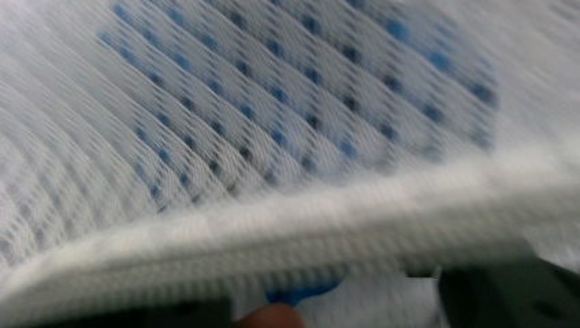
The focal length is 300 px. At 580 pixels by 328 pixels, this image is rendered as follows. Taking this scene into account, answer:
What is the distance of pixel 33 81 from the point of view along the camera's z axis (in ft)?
0.40

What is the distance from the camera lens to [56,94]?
4.75 inches

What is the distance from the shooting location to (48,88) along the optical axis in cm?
12.1
